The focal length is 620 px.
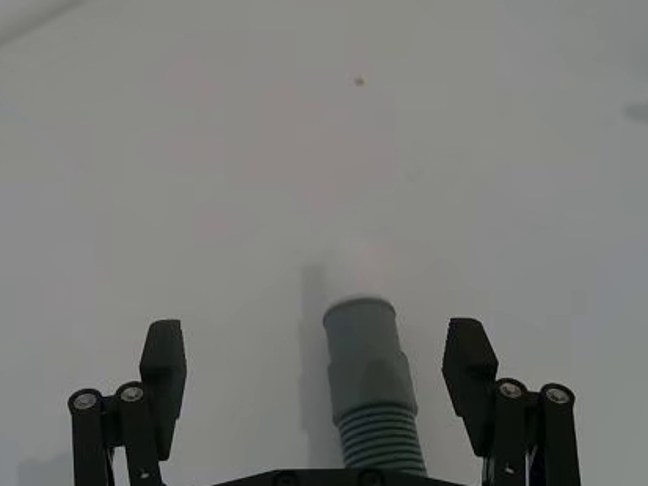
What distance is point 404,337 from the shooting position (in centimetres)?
22.5

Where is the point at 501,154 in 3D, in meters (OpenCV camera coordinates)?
(0.078, -0.039, 0.279)

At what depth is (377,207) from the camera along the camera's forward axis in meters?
0.265

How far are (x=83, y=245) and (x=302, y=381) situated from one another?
0.388 feet

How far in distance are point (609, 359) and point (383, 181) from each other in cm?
11.6

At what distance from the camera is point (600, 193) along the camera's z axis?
0.854ft

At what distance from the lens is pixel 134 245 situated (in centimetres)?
26.3

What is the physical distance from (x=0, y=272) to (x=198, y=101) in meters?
0.130

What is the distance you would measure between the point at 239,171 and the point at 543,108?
0.145m

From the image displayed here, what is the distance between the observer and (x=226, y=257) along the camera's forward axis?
0.255m

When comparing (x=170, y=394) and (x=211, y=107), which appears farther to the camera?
(x=211, y=107)

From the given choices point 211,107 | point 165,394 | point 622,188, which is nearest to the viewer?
point 165,394

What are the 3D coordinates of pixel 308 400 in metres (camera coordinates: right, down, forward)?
(-0.005, 0.055, 0.213)

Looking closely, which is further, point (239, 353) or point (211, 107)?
point (211, 107)

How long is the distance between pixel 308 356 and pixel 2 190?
0.176 meters

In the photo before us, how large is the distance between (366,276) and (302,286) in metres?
0.025

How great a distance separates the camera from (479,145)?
11.16 inches

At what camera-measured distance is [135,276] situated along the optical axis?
0.252 metres

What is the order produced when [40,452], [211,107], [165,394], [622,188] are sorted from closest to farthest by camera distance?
[165,394], [40,452], [622,188], [211,107]

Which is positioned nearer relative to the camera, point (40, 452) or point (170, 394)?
point (170, 394)

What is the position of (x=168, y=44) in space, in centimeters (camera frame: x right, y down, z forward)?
(-8.9, -11.4, 35.5)

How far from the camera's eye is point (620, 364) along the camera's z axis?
212 mm

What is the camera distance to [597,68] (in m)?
0.311
